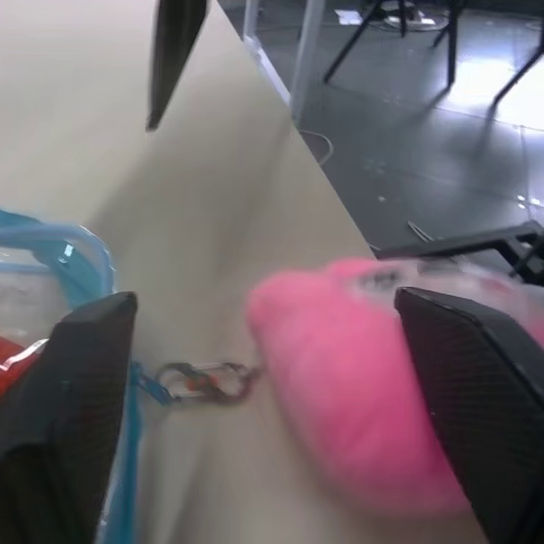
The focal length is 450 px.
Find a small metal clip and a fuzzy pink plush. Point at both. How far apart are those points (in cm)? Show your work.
Small metal clip: at (226, 382), depth ≈ 14.5 cm
Fuzzy pink plush: at (324, 325), depth ≈ 11.1 cm
Offset across the image ≈ 3.2 cm
Depth offset = 14.5 − 11.1 = 3.4 cm
Distance = √(offset across the image² + depth offset²) = √(3.2² + 3.4²) = 4.7 cm
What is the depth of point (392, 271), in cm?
12.6
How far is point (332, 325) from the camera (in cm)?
11.0
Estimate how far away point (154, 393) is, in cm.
14.3
